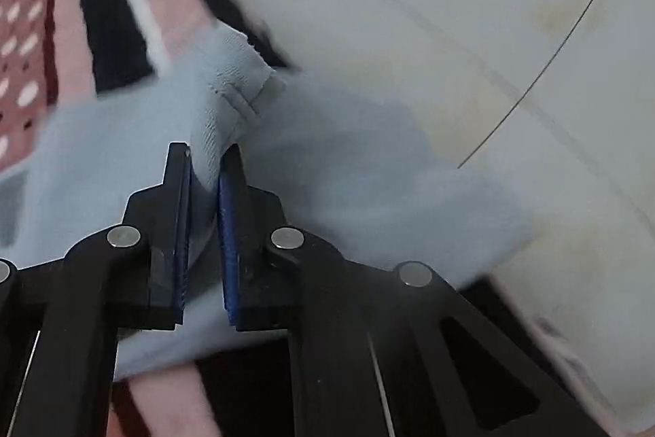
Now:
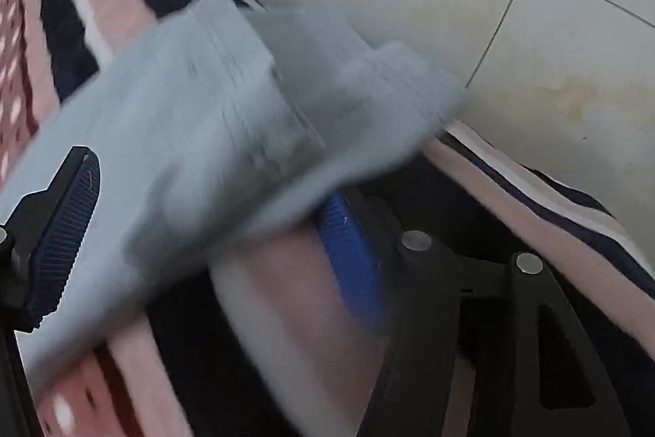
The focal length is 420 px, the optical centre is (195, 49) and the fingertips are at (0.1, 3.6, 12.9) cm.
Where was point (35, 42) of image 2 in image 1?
[69, 30]
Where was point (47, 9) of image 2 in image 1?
[91, 0]
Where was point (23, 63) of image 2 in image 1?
[48, 47]
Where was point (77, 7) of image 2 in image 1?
[136, 14]
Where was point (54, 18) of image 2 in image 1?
[99, 13]
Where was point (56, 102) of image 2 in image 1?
[92, 109]
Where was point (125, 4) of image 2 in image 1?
[203, 36]
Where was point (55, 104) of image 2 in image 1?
[91, 111]
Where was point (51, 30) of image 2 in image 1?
[95, 25]
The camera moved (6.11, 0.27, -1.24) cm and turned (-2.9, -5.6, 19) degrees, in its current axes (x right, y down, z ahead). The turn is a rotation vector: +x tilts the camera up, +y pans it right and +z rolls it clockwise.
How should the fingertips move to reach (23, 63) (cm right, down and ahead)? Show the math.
Same point in image 1: (48, 47)
Lens distortion: too large to triangulate
Estimated depth ~ 31.4 cm
Right of the camera ~ -13.7 cm
Down from the camera ~ 1.1 cm
From the fingertips = (right, down, depth) - fingertips = (-13.7, 1.1, 31.4) - (0.1, 3.6, 12.9) = (-13.8, -2.5, 18.5) cm
Would the fingertips close on that exact spot? no
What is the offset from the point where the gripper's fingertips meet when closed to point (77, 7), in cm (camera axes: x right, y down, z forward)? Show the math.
Same point in image 1: (136, 14)
Lens distortion: small
Corrected for the turn = (136, 14) rotated by (2.9, 5.6, -19) degrees = (165, 8)
Parallax in x = 165 - 77 = 88 px
Pixels from centre = 165 - 195 = -30 px
Depth = (focal length * move right - pixels from centre * move ahead) / parallax = (420 * 6.11 - (-30) * (-1.24)) / 88 = (2566.2 - 37.2) / 88 = 2529 / 88 = 28.7 cm
Right of the camera ~ -8.4 cm
Down from the camera ~ -2.9 cm
From the fingertips = (right, down, depth) - fingertips = (-8.4, -2.9, 28.7) - (0.1, 3.6, 12.9) = (-8.5, -6.5, 15.8) cm
Would the fingertips close on that exact spot? no
